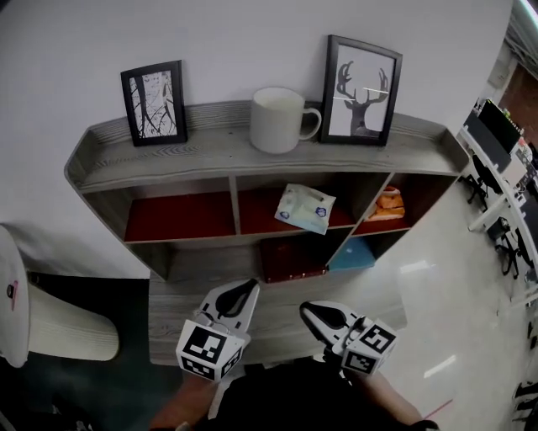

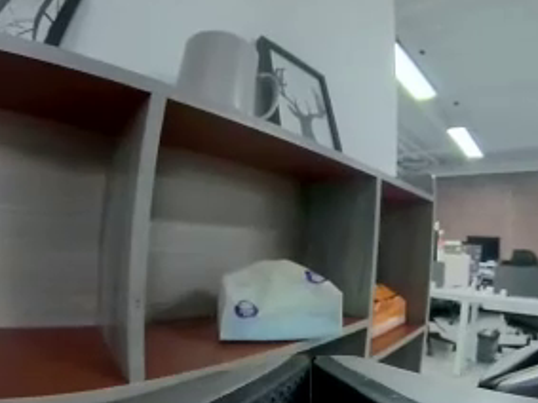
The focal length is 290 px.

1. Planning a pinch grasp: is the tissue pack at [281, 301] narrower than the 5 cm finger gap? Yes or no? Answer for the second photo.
No
